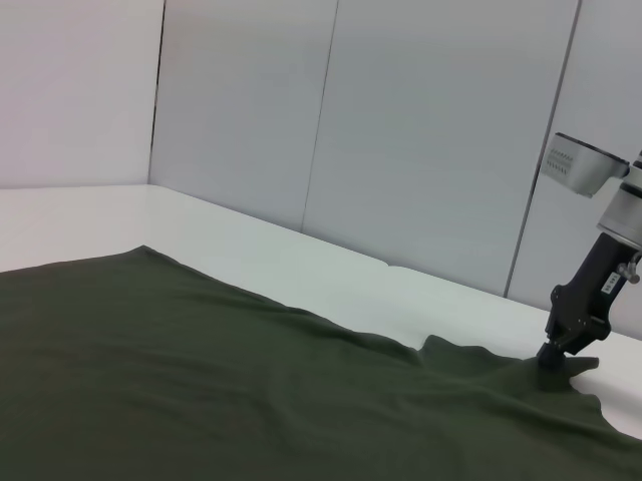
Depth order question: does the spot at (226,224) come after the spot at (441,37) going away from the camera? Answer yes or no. yes
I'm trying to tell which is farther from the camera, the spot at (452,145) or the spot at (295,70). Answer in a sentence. Checking the spot at (452,145) against the spot at (295,70), the farther from the camera turns out to be the spot at (295,70).
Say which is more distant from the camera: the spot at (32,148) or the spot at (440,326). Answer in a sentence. Checking the spot at (32,148) against the spot at (440,326), the farther from the camera turns out to be the spot at (32,148).
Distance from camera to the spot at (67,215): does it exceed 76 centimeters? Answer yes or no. yes
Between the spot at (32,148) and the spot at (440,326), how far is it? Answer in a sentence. The straight-line distance between the spot at (440,326) and the spot at (32,148) is 77.0 centimeters.
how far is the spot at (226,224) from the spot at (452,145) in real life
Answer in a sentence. Measured in 3D, the distance from the spot at (452,145) to the spot at (226,224) is 40.8 centimeters.
